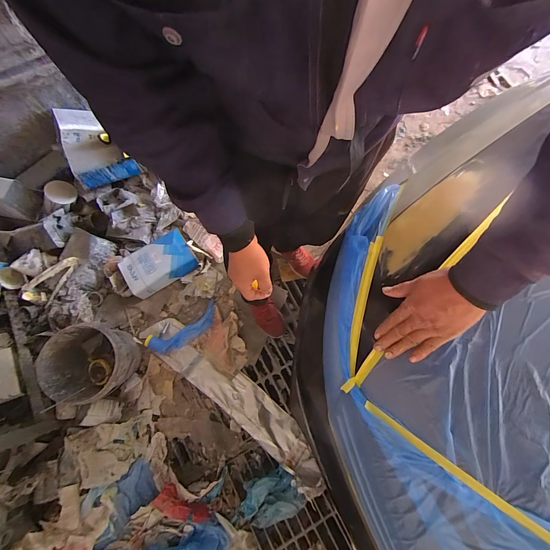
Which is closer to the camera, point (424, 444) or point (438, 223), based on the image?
point (424, 444)

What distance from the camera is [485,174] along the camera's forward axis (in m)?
0.54

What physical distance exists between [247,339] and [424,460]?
83.4 cm

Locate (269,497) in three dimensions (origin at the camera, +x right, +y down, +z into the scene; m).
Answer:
(-0.020, 0.809, 1.031)

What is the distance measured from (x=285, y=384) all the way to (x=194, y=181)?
40.03 inches

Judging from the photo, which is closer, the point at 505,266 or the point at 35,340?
the point at 505,266

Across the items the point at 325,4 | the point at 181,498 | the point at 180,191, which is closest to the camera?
the point at 325,4

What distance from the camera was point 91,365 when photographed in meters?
1.13

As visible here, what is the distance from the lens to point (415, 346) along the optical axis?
48.4 cm

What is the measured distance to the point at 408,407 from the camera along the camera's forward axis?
495mm

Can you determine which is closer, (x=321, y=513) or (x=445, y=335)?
(x=445, y=335)

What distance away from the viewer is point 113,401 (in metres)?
1.09

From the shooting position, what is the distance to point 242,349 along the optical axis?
1.20 m

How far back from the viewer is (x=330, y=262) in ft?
2.47

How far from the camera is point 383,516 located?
52.4 cm

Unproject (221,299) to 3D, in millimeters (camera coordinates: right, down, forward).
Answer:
(-232, 105, 1239)

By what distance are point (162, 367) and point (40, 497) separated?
56.4cm

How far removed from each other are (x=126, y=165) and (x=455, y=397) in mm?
1307

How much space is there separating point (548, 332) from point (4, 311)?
1.62 metres

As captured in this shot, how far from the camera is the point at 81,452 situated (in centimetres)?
103.1

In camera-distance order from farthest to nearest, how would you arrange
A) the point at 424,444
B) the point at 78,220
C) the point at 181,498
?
1. the point at 78,220
2. the point at 181,498
3. the point at 424,444

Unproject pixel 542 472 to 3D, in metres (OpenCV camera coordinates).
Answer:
(0.390, 0.288, 0.414)

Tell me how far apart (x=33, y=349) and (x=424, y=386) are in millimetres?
1313
